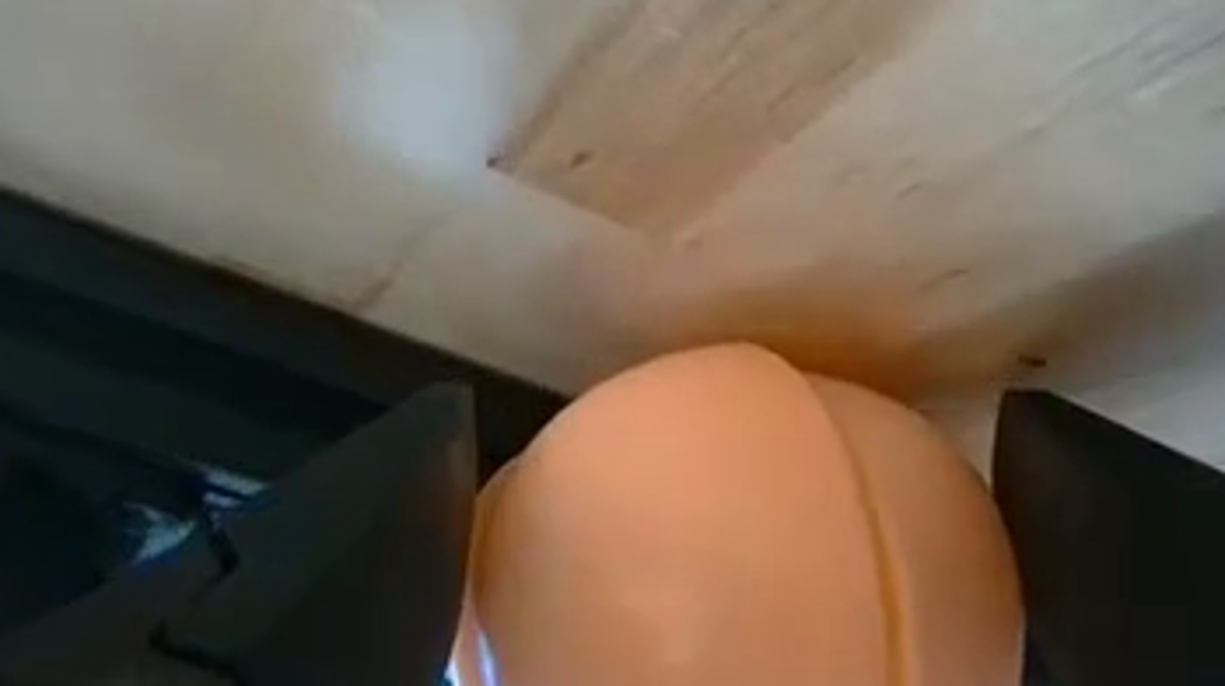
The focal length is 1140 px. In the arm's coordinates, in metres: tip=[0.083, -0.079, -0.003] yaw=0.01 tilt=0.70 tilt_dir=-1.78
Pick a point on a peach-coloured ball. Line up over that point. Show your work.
Peach-coloured ball: pixel (729, 628)
Spot straight below the gripper: (740, 437)
Offset right in the picture ≈ 0.002 m
Offset up in the picture ≈ 0.005 m (as if seen from straight overhead; perspective puts the point's pixel below the landing spot)
Picture right, in the arm's axes = (cos(yaw), sin(yaw)) = (cos(0.01), sin(0.01)) = (1.000, 0.010)
Picture up, in the arm's axes = (-sin(yaw), cos(yaw)) = (-0.010, 1.000)
Move = offset right × picture right + offset up × picture up = 0.002 × (1.000, 0.010) + 0.005 × (-0.010, 1.000) = (0.002, 0.005) m
Target = tip + move = (0.083, -0.079) + (0.002, 0.005) = (0.085, -0.074) m
Length of the move = √(0.002² + 0.005²) = 0.005 m
Already lined up (within 0.02 m)? 0.005 < 0.02, so yes
